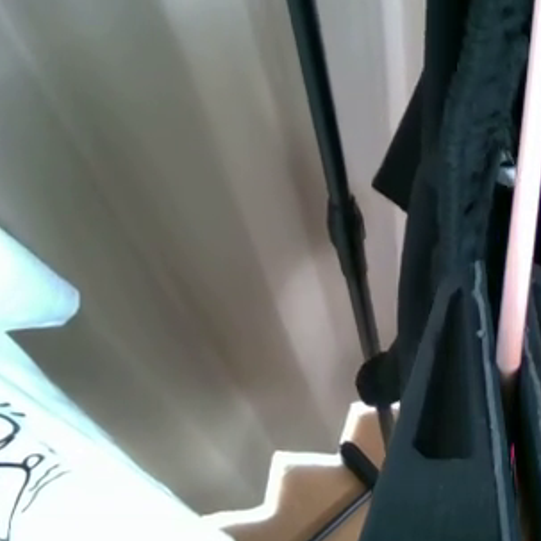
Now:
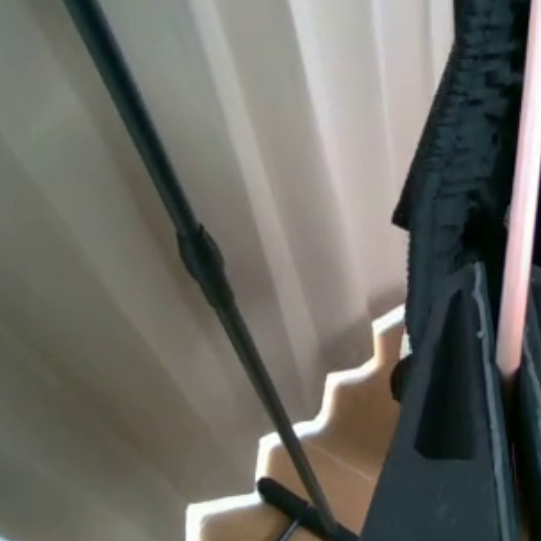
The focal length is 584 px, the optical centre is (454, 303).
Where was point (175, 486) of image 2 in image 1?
[268, 432]
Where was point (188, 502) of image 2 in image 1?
[275, 449]
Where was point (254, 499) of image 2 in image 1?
[335, 460]
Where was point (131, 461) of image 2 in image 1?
[235, 400]
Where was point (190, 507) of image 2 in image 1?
[276, 454]
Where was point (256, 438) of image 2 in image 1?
[348, 402]
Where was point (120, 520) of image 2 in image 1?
[216, 453]
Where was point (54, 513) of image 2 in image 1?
[163, 434]
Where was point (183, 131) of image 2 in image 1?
[346, 96]
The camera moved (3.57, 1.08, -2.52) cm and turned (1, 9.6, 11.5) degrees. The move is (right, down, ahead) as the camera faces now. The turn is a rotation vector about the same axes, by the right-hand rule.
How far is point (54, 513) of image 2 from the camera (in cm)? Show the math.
Same point in image 1: (163, 434)
Lens distortion: too large to triangulate
Estimated depth ≈ 74.8 cm
